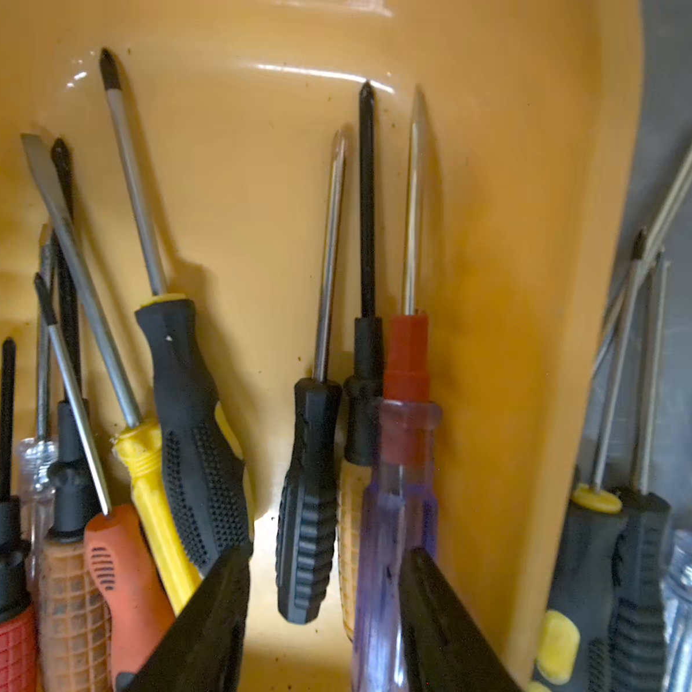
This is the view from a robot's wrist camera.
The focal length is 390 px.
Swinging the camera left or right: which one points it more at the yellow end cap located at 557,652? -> right
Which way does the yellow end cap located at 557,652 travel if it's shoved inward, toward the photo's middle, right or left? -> left
